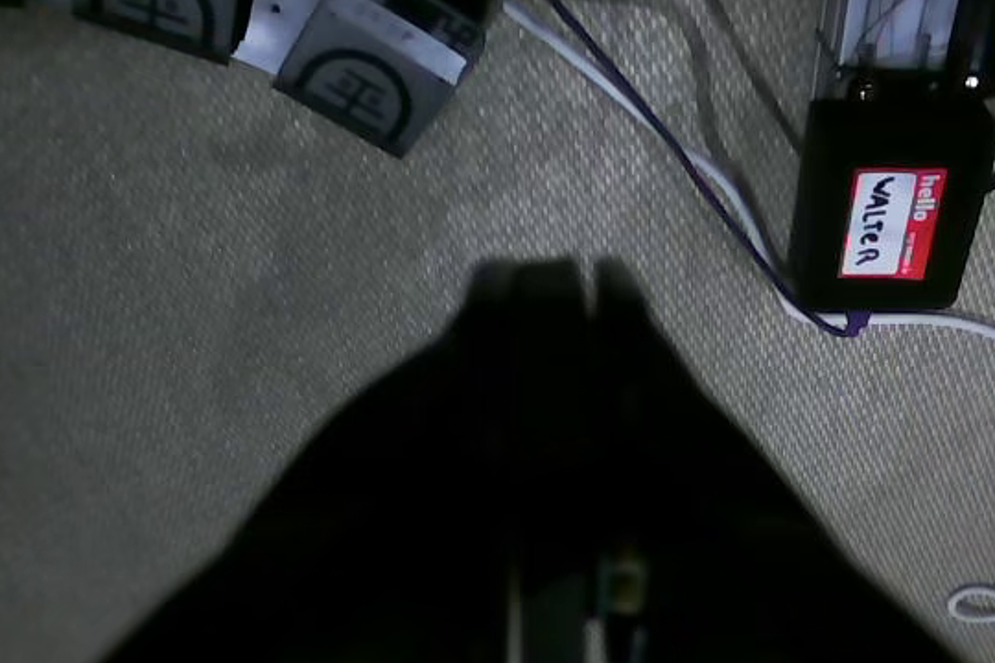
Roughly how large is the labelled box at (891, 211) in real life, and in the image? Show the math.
Actual size ≈ 12.1 cm
Endpoints: (878, 312), (909, 76)
Size in the image = √((909 - 878)² + (312 - 76)²) = 238 px
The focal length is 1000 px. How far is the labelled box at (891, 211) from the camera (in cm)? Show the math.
Depth = focal length × actual size / size in the image = 1000 × 12.1 / 238 = 50.8 cm
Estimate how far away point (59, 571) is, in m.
0.73
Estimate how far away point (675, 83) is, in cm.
51.2
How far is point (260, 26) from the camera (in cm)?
48.9
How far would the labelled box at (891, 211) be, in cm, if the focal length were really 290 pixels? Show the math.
Depth = focal length × actual size / size in the image = 290 × 12.1 / 238 = 14.7 cm
